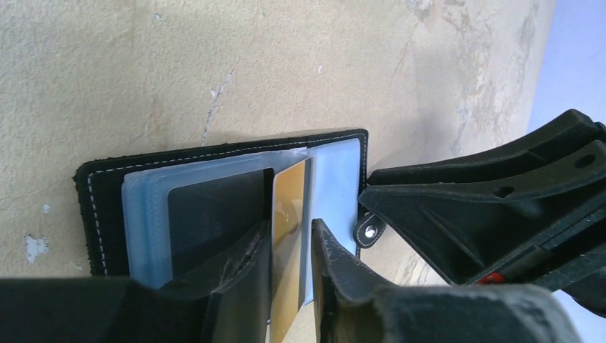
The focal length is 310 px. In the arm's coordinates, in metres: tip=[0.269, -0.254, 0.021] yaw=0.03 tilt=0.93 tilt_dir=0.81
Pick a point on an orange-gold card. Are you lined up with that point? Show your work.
Orange-gold card: pixel (289, 185)
Where the gripper would land if lowered straight down: (288, 224)
Error right in the image ≈ 0.001 m
Error up in the image ≈ 0.020 m
Image right, in the arm's axes = (cos(yaw), sin(yaw)) = (cos(0.03), sin(0.03)) = (1.000, 0.030)
Image up, in the arm's axes = (-sin(yaw), cos(yaw)) = (-0.030, 1.000)
Move = error right × image right + error up × image up = 0.001 × (1.000, 0.030) + 0.020 × (-0.030, 1.000) = (0.000, 0.020) m
Target = tip + move = (0.269, -0.254) + (0.000, 0.020) = (0.269, -0.234) m
Length of the move = √(0.000² + 0.020²) = 0.02000 m
Lined up (within 0.02 m)? 0.02000 ≥ 0.02, so no
